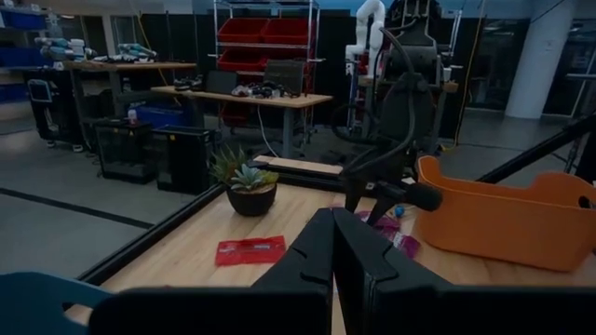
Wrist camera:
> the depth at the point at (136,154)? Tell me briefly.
Looks like 2.66 meters.
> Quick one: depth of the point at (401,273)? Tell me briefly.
Around 0.06 meters.
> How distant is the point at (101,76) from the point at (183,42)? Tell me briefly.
About 1.12 meters, straight-line.
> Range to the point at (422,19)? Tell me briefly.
0.47 meters.
